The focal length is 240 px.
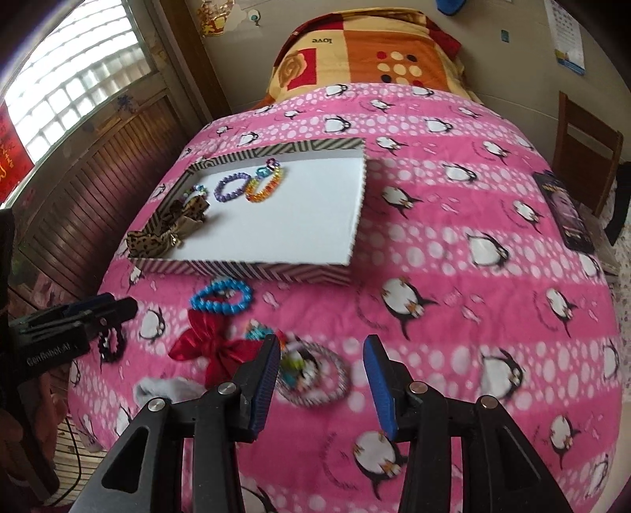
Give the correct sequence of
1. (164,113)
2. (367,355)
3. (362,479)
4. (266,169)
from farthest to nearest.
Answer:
(164,113), (266,169), (362,479), (367,355)

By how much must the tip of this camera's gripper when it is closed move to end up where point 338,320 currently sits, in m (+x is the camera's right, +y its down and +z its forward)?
(0.018, 0.000, 0.085)

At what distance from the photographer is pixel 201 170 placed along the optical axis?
39.6 cm

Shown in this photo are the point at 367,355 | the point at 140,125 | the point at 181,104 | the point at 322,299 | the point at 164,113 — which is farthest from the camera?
the point at 181,104

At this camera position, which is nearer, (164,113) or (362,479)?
(362,479)

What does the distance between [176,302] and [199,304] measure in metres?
0.06

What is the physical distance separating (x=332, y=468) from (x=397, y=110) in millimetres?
548

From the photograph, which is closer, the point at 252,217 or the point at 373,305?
the point at 373,305

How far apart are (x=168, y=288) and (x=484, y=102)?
1014 mm

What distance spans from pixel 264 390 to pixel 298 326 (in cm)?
13.4

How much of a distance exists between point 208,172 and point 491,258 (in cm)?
47.5

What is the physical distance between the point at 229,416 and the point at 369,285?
18.1 centimetres

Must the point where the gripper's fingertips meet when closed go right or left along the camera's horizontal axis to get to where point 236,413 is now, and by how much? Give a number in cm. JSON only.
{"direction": "left", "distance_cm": 2.8}

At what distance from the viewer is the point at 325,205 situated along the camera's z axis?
0.954 feet

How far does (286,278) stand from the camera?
0.23 meters

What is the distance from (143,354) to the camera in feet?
0.77

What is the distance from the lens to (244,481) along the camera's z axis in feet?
0.48

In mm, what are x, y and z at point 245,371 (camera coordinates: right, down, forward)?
(-29, 36, 89)

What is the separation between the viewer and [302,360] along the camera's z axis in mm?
196

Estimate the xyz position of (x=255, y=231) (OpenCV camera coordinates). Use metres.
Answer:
(-0.078, -0.060, 0.292)

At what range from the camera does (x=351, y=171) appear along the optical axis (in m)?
0.32

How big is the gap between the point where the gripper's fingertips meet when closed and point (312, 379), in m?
0.07

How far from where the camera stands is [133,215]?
1.688ft

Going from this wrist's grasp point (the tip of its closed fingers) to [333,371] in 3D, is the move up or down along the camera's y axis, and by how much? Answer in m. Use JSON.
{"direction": "down", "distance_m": 0.039}

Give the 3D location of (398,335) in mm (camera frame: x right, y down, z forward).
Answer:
(68, 47, 196)

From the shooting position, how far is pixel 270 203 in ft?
1.03

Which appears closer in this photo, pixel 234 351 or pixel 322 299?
pixel 234 351
